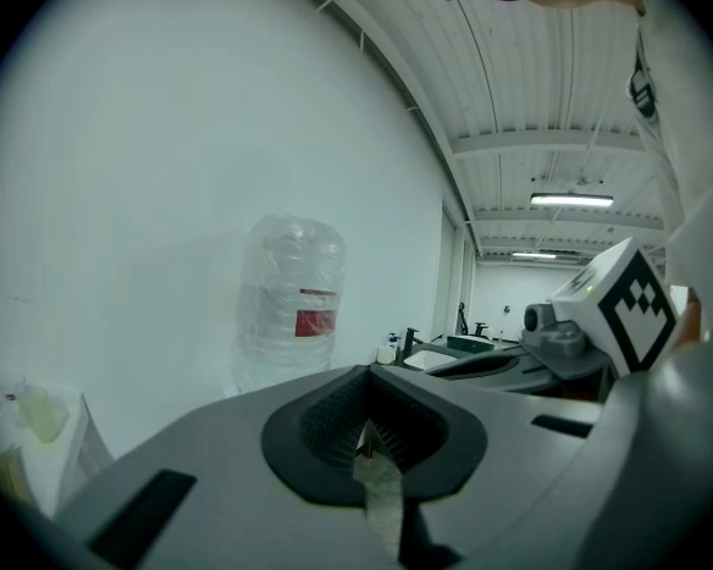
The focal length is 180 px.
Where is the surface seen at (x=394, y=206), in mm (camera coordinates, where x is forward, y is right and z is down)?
(1110, 244, -504)

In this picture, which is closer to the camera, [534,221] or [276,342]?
[276,342]

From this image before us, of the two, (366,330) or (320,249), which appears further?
(366,330)

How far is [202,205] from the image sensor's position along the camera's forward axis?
1.240 ft

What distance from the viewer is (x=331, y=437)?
0.069m

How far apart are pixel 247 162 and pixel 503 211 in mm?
3857

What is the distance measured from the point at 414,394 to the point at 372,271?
3.007 feet

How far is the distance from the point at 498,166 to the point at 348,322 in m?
2.675

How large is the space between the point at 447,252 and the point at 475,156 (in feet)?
5.254

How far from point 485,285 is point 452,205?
9.499ft

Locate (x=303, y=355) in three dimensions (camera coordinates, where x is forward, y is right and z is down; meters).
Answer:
(0.377, -0.115, 0.152)

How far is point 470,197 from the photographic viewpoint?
2.604m

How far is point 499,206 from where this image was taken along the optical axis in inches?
102.50

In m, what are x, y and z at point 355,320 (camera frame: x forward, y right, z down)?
(0.892, -0.004, 0.174)

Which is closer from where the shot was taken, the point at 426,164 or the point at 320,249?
the point at 320,249

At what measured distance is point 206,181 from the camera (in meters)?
0.373

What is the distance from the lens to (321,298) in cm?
39.2

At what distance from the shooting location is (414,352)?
1290 mm

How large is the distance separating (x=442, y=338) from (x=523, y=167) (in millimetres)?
3012

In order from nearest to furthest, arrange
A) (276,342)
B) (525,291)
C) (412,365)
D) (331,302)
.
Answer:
(276,342) → (331,302) → (412,365) → (525,291)

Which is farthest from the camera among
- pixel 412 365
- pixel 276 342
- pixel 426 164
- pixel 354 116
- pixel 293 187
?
pixel 426 164

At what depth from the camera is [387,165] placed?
39.71 inches

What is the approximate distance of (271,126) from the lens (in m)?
0.469
